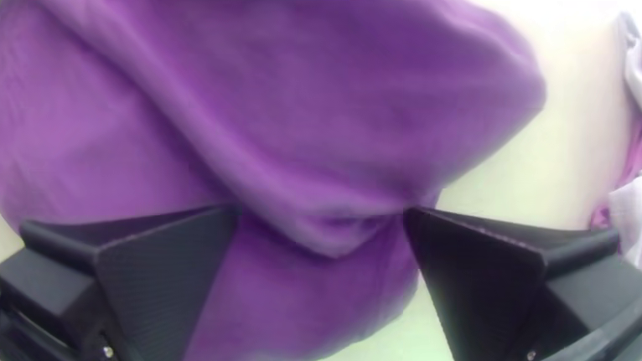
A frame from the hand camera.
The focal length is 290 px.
Q: What's the depth to pixel 420,198? Measure in inches. Number only.
A: 4.6
Q: Compute the depth of pixel 557,53 in camera coordinates. Measure in inches. Number only.
A: 5.0
Q: How far apart, point to point, are pixel 416,55 and pixel 521,159? Measure in inches. Number only.
A: 3.3
